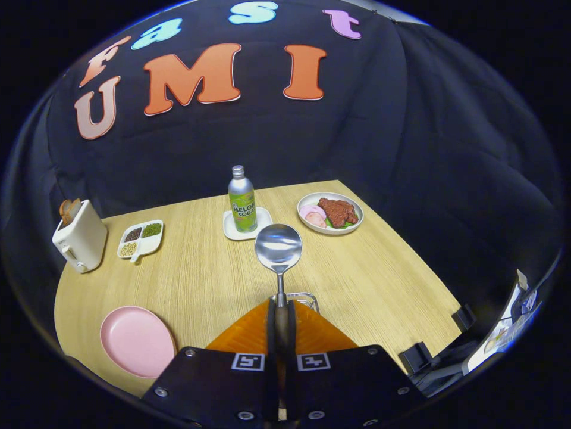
> Can you tell how far the spot at (445, 182) is from the camera?
54.3cm
> I want to know how far the spot at (335, 219) is from the camera.
53.4cm
> I want to know how far the spot at (228, 219) is from the spot at (335, 219).
31.7cm
> The spot at (228, 219) — depth?
57.7cm
> Who's farther from the camera here, the spot at (289, 94) or the spot at (405, 346)?
the spot at (289, 94)
> Which one is deeper in the image, the spot at (435, 134) or the spot at (133, 213)?
the spot at (133, 213)
